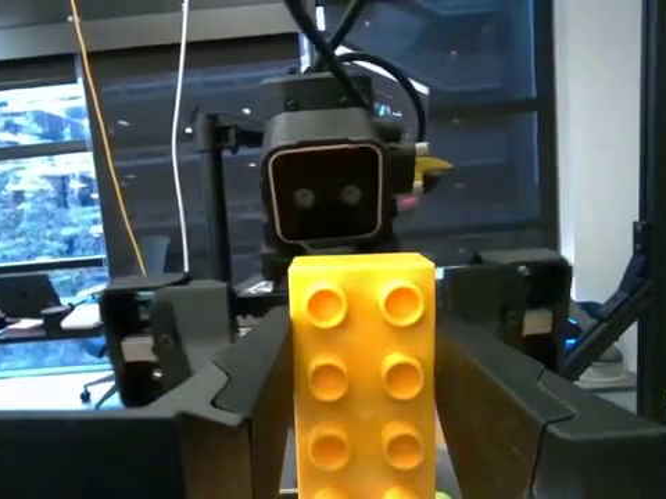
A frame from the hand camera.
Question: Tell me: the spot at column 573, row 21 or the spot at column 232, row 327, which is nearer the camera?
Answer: spot at column 232, row 327

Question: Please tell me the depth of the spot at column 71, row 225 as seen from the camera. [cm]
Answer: 296

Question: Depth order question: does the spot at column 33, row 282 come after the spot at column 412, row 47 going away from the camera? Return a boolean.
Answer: False

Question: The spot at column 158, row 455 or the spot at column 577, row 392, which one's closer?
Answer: spot at column 158, row 455

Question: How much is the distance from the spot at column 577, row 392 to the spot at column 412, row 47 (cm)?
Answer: 331

